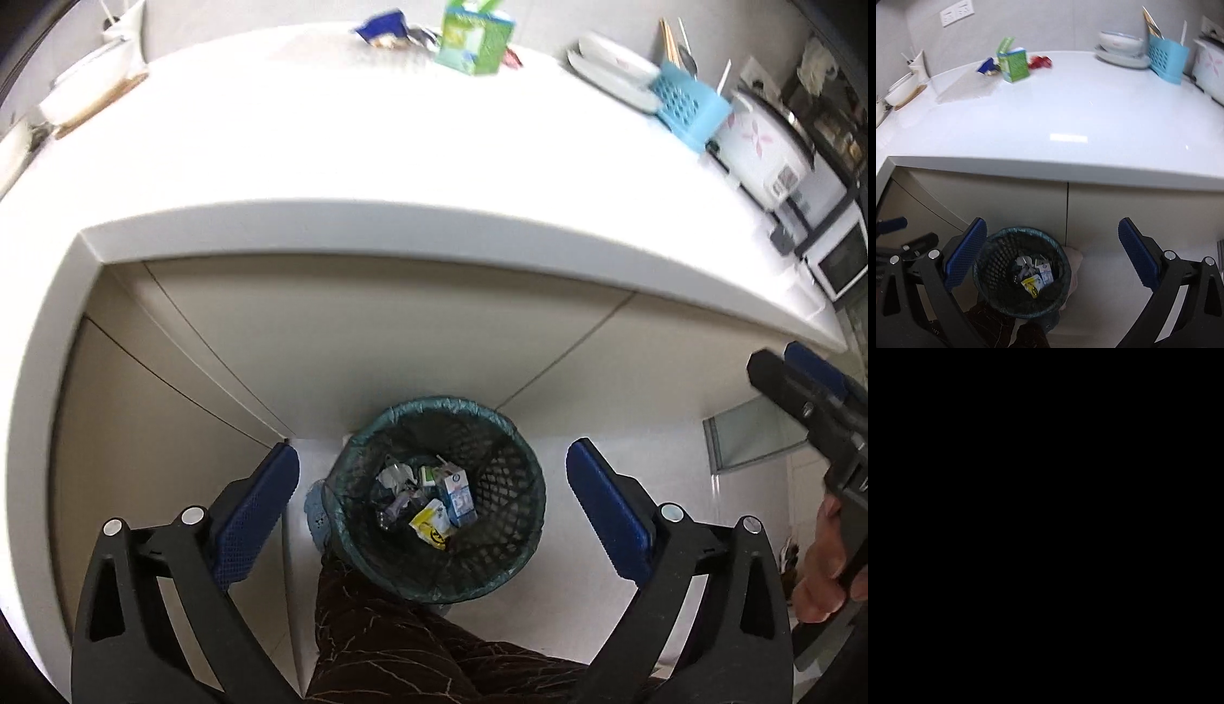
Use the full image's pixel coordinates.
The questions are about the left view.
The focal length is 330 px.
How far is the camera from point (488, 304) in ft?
0.842

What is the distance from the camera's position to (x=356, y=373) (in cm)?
37.4

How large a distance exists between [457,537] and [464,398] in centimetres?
26.4

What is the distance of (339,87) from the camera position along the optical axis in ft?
0.623

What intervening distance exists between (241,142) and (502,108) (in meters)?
0.196

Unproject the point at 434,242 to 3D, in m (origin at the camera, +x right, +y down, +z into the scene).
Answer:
(0.001, -0.058, 0.164)

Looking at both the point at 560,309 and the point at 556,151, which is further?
the point at 560,309

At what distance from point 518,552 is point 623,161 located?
47.0 cm

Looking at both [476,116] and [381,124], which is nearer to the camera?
[381,124]

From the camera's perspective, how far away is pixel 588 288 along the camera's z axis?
23.9cm

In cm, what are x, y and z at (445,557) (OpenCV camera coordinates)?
(2.4, 33.1, 48.0)

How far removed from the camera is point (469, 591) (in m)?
0.343

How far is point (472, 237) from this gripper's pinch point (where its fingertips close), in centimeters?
10.3

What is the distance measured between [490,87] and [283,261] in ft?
0.813

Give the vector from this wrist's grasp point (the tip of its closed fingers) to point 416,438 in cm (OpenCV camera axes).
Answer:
(-2.3, 10.3, 41.3)

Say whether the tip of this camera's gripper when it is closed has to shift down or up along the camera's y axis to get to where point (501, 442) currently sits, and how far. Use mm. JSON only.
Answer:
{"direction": "down", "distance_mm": 91}

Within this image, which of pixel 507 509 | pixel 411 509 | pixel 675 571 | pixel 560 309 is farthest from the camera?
pixel 411 509

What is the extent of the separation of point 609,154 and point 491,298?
17.1 cm

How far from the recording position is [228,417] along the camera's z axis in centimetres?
43.7

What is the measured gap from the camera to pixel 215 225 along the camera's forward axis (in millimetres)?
136

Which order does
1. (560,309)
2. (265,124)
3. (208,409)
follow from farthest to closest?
(208,409), (560,309), (265,124)

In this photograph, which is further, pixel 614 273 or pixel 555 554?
pixel 555 554

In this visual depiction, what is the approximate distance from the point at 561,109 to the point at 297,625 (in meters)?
1.149

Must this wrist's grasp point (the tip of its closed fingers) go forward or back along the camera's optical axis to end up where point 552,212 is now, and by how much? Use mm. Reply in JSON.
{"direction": "forward", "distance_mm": 26}

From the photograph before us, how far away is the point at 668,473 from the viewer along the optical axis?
1.018 meters

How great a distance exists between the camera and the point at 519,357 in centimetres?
35.3

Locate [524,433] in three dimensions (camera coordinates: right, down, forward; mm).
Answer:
(236, 196, 805)
